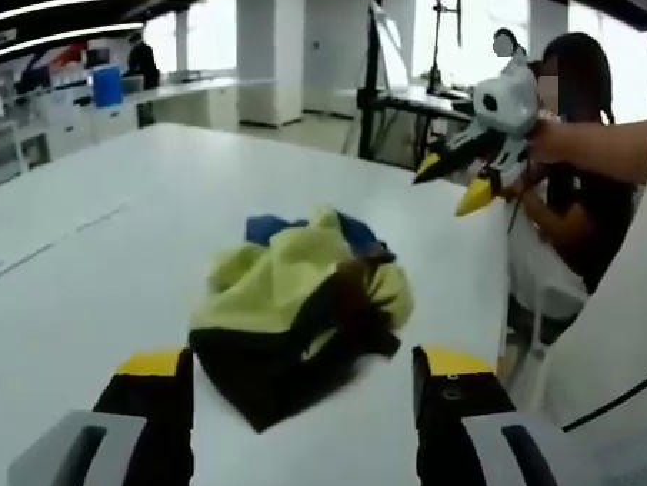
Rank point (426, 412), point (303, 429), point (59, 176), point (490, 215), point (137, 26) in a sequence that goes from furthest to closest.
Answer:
point (137, 26) > point (59, 176) > point (490, 215) > point (303, 429) > point (426, 412)

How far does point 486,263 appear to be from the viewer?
14.58 inches

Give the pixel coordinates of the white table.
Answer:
[19,315]

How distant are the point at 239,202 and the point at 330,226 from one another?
219 millimetres

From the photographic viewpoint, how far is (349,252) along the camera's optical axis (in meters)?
0.307

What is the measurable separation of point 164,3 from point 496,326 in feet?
23.669

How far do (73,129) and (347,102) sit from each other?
4076mm

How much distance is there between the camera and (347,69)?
4309 mm

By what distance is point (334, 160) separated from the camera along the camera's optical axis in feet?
2.163

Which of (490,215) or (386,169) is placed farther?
(386,169)

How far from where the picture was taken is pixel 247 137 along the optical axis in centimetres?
79.1

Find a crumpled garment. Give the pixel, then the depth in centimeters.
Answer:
(293, 312), 22.8 centimeters

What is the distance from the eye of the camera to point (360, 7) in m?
3.689

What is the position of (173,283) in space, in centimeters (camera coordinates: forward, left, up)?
(30.5, 16.5, -4.7)

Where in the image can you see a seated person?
(576, 193)

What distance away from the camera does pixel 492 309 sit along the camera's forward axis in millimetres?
301

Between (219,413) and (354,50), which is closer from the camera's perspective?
(219,413)

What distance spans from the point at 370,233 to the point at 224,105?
3070 millimetres

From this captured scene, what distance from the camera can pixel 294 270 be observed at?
0.850ft

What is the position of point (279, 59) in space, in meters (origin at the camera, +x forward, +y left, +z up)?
(3.691, 0.592, 2.579)
